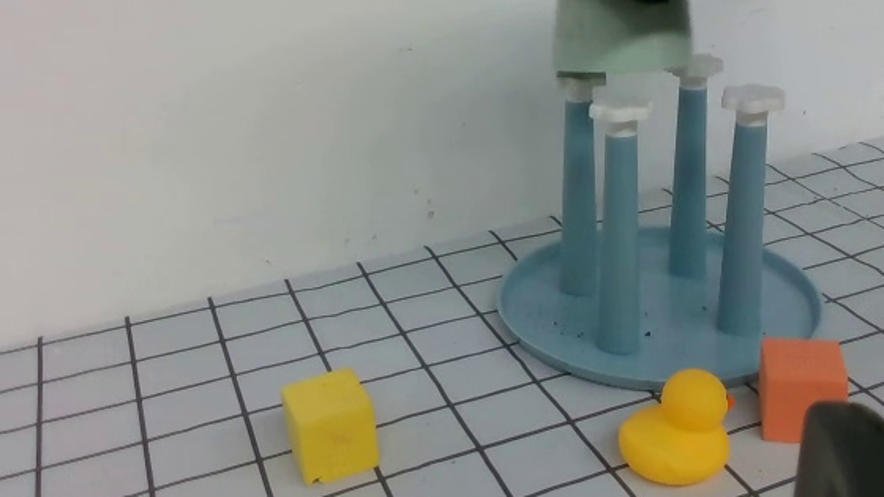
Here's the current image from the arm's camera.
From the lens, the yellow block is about 42.5 centimeters away.
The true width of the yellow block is 3.8 centimeters.
